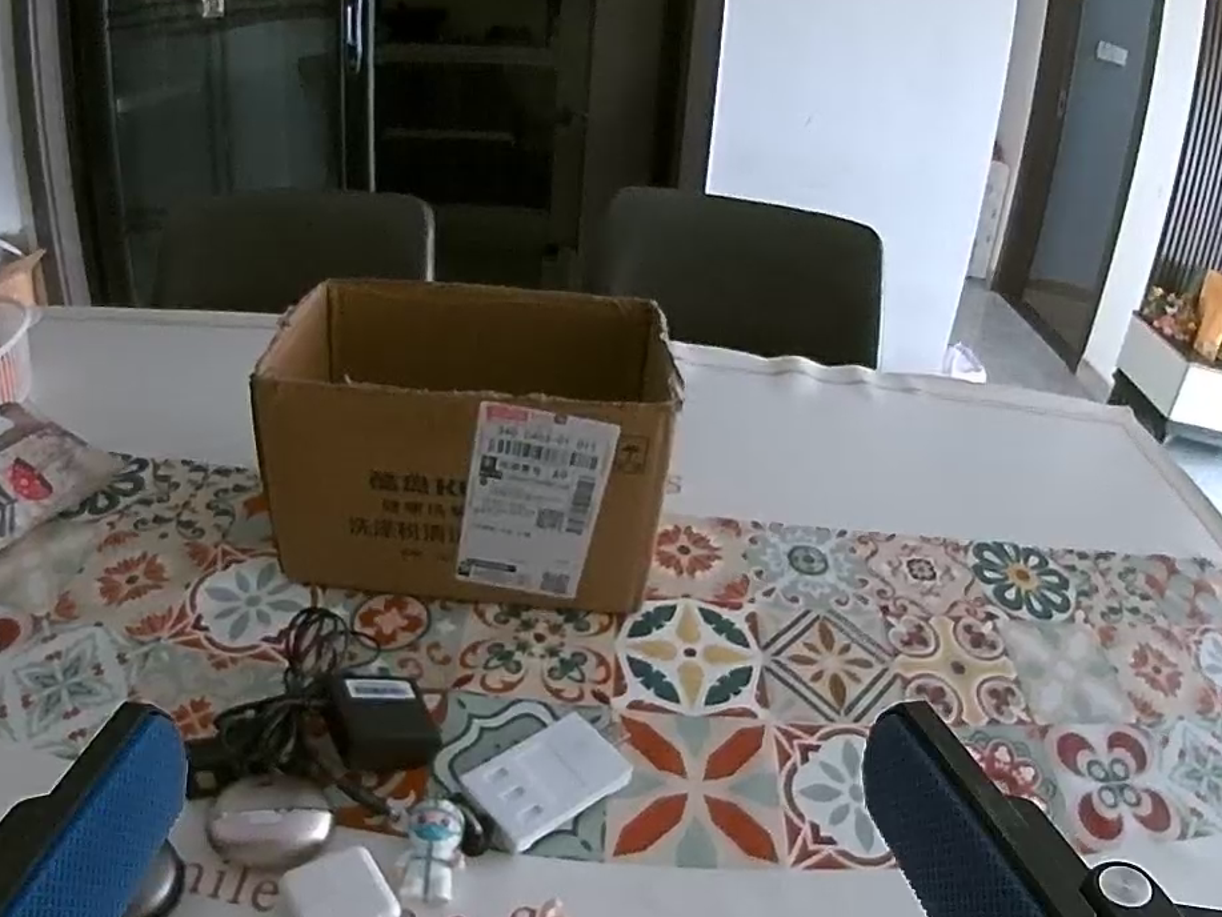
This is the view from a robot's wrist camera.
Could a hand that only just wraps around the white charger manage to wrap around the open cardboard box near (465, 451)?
No.

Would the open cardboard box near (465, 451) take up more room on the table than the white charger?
Yes.

